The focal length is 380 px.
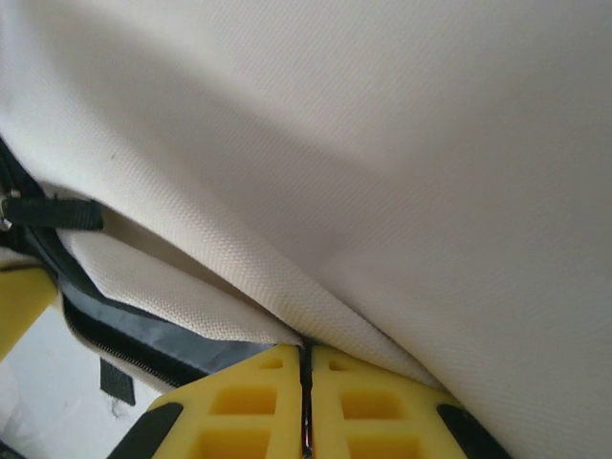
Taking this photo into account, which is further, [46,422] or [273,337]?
[46,422]

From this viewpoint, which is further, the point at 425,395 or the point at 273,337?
the point at 273,337

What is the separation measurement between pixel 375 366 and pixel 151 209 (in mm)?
72

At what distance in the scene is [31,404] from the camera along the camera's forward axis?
27.4 centimetres

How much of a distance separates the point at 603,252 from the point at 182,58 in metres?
0.13

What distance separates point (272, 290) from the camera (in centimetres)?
9.0

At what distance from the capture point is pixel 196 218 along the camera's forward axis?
10.0 centimetres

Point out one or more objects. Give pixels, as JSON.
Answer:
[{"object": "dark zipper band", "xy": [124, 335]}, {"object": "backpack", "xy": [382, 143]}]

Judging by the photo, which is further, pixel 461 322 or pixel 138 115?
pixel 138 115

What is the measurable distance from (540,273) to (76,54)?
0.15m

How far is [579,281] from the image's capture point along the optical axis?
0.09 m

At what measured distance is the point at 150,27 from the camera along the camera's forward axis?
0.390 ft

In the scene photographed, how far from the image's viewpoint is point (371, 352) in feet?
0.27

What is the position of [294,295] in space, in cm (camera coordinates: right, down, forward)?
(-0.2, 1.6, 8.9)

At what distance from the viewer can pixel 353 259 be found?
0.10 meters

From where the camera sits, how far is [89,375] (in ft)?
0.71

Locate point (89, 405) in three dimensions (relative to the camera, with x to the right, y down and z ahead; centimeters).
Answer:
(-13.3, 11.0, 23.0)

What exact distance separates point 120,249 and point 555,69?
0.399 feet
